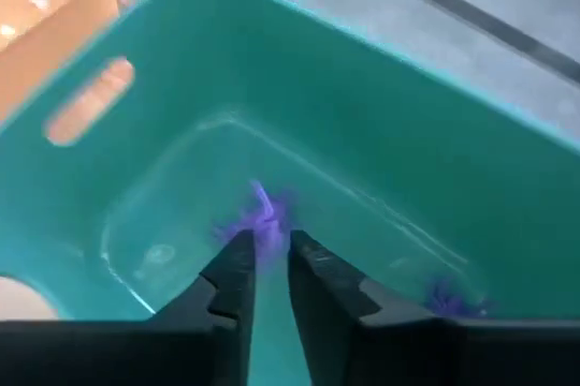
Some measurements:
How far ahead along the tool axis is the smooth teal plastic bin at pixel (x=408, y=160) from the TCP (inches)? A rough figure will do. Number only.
2
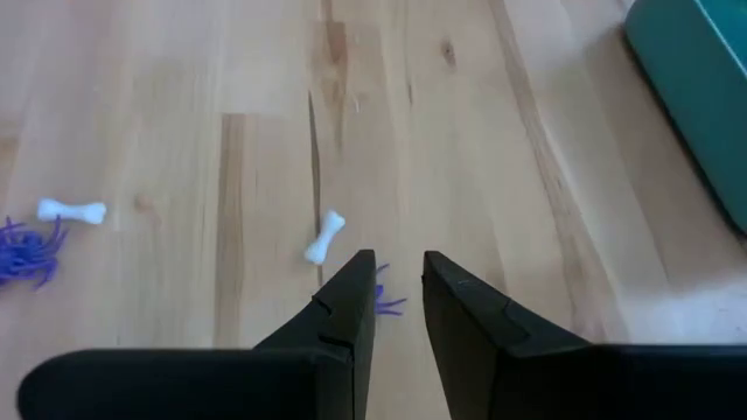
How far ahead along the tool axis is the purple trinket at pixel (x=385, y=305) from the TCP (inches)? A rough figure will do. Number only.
2
